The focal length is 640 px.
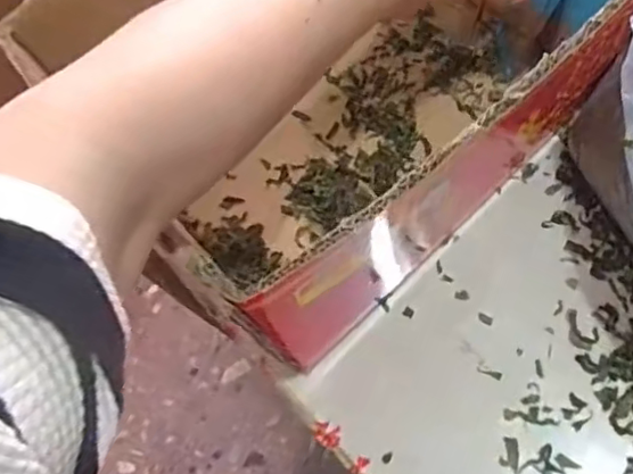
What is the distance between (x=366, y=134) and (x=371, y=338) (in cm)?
14.9

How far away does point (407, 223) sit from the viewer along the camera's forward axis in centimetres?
43.0

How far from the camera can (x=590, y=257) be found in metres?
0.40

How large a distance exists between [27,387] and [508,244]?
0.976 ft

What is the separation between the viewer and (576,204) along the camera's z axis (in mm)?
417

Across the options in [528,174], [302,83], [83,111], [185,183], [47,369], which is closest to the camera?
[47,369]

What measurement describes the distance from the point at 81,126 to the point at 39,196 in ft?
0.11

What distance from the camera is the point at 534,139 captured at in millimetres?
440

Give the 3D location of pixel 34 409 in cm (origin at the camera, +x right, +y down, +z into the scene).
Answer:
(-7.0, 4.3, 19.7)

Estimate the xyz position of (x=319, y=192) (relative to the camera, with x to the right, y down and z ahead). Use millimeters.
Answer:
(4, -30, 426)

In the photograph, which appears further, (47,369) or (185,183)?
(185,183)

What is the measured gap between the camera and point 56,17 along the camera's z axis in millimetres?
385

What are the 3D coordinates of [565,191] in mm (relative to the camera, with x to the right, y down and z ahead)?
(172, -30, 422)

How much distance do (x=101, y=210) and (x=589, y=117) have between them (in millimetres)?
311

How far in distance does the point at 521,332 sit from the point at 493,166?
0.12 metres

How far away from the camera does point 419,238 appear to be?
0.43m

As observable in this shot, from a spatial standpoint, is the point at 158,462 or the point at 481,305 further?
the point at 158,462

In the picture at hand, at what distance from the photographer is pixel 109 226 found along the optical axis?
238 millimetres

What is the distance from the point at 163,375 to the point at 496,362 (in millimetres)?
816

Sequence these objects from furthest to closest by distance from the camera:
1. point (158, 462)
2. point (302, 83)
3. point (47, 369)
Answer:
point (158, 462) → point (302, 83) → point (47, 369)

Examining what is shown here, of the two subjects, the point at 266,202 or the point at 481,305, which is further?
the point at 266,202

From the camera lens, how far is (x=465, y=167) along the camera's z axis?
0.44 meters

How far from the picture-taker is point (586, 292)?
1.285ft
